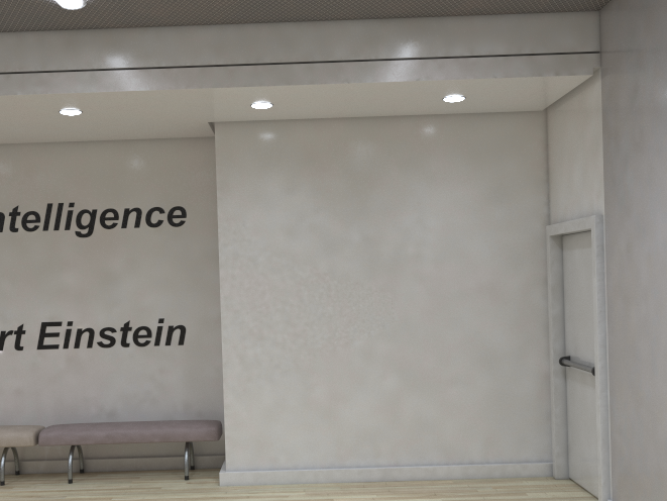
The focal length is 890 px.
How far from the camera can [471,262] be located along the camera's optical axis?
8711 millimetres

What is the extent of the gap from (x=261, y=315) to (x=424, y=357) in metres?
1.62

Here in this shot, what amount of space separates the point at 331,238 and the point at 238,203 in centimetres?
96

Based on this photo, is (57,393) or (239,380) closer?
(239,380)

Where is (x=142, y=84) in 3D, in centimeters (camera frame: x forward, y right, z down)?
(711, -152, -132)

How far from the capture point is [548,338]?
8.72 metres

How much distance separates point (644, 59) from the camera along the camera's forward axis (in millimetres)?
6386

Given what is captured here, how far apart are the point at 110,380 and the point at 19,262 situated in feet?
5.21

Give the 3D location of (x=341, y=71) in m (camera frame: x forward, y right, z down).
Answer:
(7.18, 0.06, -1.41)

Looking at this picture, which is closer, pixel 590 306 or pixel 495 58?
pixel 495 58

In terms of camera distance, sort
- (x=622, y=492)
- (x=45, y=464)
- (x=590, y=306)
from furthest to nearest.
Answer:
(x=45, y=464) → (x=590, y=306) → (x=622, y=492)

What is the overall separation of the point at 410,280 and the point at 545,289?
1.30 metres

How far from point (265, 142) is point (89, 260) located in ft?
7.76

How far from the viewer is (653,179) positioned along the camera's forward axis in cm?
625

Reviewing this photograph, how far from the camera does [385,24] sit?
7206mm

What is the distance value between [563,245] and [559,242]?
6 cm

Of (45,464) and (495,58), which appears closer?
(495,58)

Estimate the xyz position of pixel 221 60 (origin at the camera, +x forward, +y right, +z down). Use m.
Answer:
(7.14, -0.89, -1.51)

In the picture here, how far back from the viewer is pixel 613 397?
7.10 m

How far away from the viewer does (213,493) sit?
8.19 m

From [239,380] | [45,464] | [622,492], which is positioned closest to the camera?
[622,492]

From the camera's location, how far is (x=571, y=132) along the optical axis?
8.03 metres

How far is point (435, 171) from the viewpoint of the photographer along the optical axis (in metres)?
8.73
